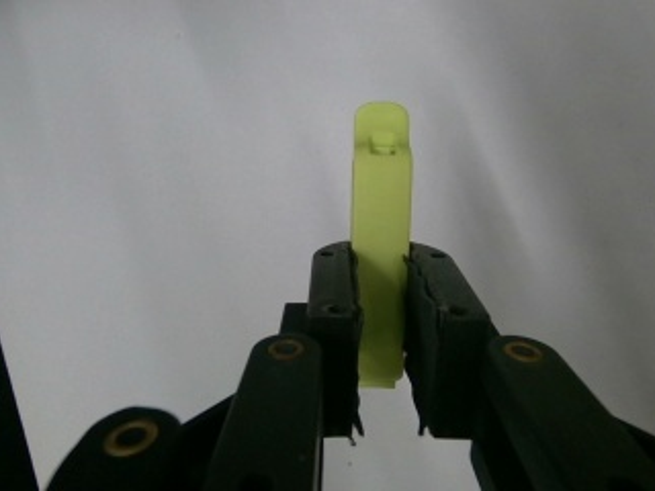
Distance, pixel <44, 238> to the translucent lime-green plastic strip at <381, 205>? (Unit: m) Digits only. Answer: 0.180
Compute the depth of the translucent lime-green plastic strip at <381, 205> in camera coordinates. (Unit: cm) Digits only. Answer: 8.5
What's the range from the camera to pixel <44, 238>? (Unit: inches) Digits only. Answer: 7.9
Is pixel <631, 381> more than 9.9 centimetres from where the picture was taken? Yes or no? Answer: yes
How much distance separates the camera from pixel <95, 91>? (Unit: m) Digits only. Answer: 0.200
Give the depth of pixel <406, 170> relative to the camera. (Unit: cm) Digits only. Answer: 8.3
